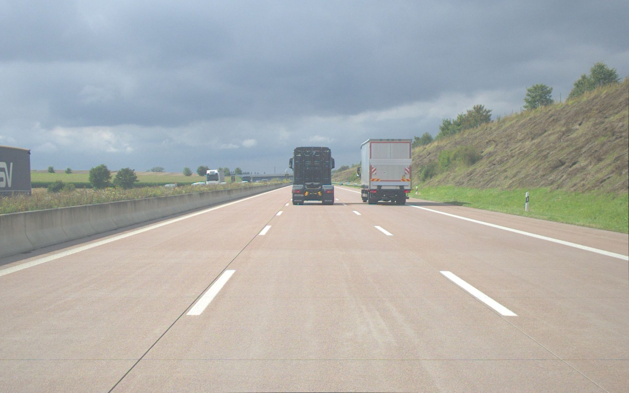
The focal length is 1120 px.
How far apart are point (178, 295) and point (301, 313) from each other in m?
2.49

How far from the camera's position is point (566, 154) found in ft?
255

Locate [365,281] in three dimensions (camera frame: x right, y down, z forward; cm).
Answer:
(78, 131, 1664)

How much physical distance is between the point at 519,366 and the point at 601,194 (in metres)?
46.7

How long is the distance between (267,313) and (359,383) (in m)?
4.17

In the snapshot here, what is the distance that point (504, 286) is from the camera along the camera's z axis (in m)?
16.1

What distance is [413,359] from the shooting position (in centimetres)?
957

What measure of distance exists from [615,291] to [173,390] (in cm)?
884

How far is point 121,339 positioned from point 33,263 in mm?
9675

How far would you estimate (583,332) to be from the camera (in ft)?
36.4

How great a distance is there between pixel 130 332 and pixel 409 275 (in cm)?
721

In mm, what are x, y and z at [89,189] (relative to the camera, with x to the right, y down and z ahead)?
(-6800, -104, 34251)

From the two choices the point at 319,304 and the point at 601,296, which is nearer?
the point at 319,304

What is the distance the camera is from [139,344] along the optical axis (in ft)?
33.8

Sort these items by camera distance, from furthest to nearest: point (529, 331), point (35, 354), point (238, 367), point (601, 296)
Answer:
point (601, 296) → point (529, 331) → point (35, 354) → point (238, 367)

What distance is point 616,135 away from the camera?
229ft

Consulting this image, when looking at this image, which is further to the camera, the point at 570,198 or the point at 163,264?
the point at 570,198

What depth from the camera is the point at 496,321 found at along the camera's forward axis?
1189 centimetres

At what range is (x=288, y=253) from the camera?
73.7ft

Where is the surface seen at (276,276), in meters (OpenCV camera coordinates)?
(-0.55, 1.29, 17.24)

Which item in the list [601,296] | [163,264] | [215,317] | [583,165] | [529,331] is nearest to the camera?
[529,331]

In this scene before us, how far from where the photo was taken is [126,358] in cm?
956

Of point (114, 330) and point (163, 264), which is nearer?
point (114, 330)
